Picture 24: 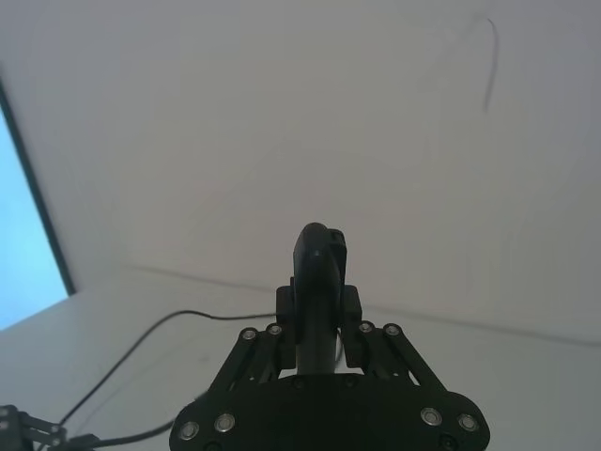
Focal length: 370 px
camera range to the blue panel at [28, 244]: 116 cm
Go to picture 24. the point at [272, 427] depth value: 10 cm
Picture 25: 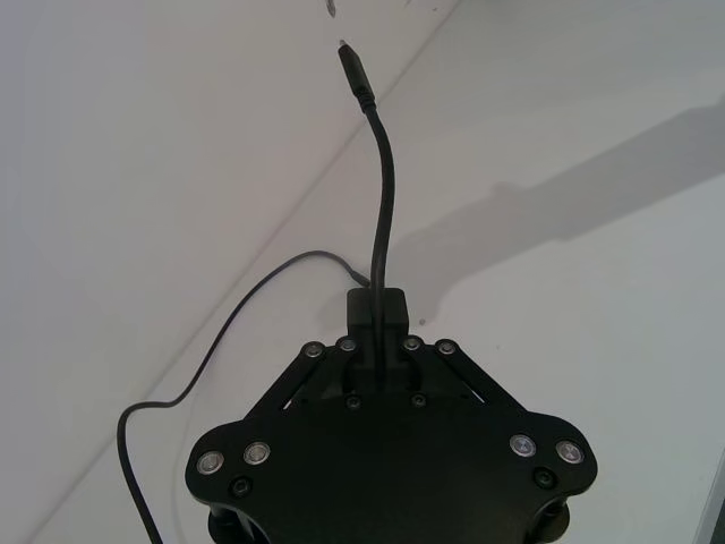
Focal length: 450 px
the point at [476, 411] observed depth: 11 cm
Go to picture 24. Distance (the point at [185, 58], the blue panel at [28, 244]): 93 cm
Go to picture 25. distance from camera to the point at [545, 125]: 40 cm
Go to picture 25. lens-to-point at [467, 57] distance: 61 cm
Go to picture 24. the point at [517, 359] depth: 49 cm
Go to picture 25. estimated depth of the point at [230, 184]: 57 cm
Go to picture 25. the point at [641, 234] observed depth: 27 cm
